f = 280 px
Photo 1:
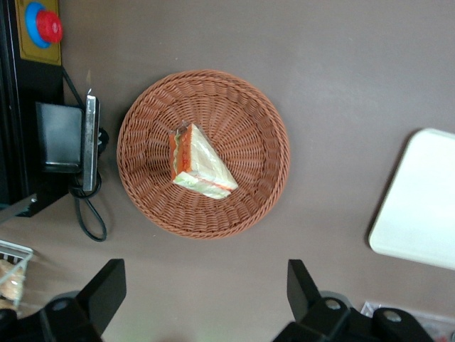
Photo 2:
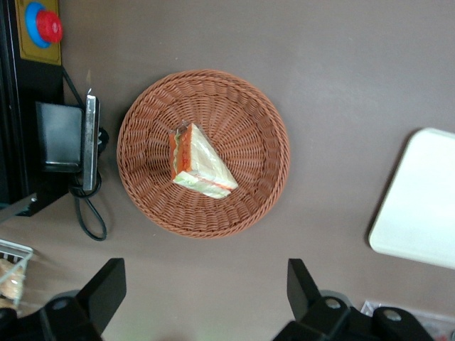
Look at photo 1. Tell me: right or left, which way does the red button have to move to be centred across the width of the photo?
Right
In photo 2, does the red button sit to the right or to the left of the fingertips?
Left
